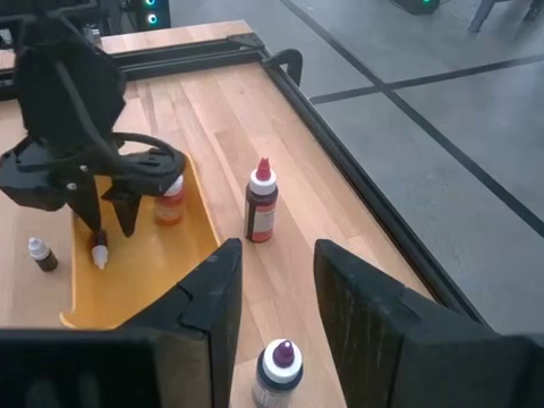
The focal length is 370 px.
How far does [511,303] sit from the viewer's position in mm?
1392

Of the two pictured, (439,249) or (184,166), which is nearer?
(184,166)

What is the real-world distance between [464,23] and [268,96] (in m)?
3.117

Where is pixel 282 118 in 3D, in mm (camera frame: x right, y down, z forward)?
(16, -142, 615)

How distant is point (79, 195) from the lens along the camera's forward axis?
1.134ft

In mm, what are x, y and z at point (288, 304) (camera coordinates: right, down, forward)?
(16, 106, 395)

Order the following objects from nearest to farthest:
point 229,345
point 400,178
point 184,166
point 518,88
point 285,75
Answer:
1. point 229,345
2. point 184,166
3. point 285,75
4. point 400,178
5. point 518,88

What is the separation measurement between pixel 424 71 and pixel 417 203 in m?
1.239

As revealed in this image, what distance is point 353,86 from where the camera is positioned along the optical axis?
2327 millimetres

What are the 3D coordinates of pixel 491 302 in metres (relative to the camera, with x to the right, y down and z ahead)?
(0.778, 0.350, 1.386)

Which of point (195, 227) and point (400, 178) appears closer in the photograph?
point (195, 227)

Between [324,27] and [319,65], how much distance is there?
62.7cm

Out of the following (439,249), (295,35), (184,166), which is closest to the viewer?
(184,166)

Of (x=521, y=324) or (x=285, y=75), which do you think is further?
(x=521, y=324)

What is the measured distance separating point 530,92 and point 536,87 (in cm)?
7.3

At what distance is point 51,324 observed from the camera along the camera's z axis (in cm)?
35.0

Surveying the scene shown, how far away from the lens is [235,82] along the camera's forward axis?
0.679 m

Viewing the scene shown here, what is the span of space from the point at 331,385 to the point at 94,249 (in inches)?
10.99

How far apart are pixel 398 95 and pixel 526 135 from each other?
68.8 centimetres

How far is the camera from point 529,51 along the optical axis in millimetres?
2722

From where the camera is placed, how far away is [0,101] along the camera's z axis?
0.583 m

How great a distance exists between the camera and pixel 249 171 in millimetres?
525

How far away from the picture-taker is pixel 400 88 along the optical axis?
233.1 centimetres
